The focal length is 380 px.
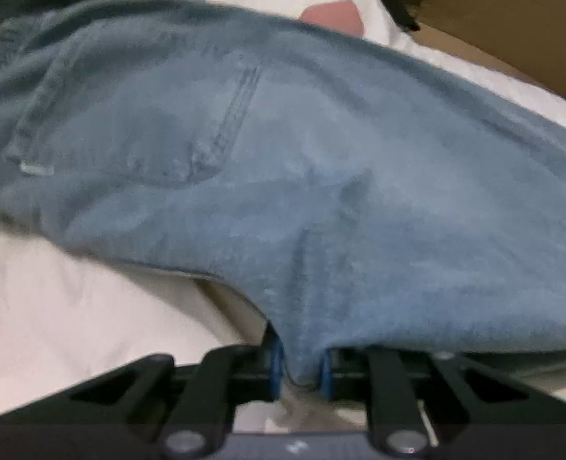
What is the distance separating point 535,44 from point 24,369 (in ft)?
2.24

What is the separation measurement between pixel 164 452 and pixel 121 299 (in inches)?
6.11

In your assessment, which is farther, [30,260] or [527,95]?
[527,95]

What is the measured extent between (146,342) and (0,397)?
0.299 feet

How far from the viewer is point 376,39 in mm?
351

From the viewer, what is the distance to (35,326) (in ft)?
0.56

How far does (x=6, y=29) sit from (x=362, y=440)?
40.1 cm

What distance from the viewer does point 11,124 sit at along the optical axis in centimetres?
22.2

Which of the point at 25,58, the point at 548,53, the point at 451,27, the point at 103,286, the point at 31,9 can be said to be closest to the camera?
the point at 103,286

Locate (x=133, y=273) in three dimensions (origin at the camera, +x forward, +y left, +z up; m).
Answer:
(0.203, 0.085, -0.024)

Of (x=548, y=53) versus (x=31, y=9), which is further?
(x=548, y=53)

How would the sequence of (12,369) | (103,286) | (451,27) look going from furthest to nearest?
(451,27) > (103,286) > (12,369)

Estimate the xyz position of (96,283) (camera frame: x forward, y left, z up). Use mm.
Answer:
(198, 108, -30)

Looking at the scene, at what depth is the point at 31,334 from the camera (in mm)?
167

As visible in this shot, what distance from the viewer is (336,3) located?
1.161 ft

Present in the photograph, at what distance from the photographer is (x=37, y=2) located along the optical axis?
281mm

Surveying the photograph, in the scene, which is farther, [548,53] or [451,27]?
[451,27]

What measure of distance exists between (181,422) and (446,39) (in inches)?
24.32

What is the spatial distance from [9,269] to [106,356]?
92 millimetres

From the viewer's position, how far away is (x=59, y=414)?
2.40 inches

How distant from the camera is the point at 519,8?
1.353 ft

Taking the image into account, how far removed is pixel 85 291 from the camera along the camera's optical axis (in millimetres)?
195

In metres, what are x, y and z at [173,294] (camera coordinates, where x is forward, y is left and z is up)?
(0.198, 0.060, -0.035)
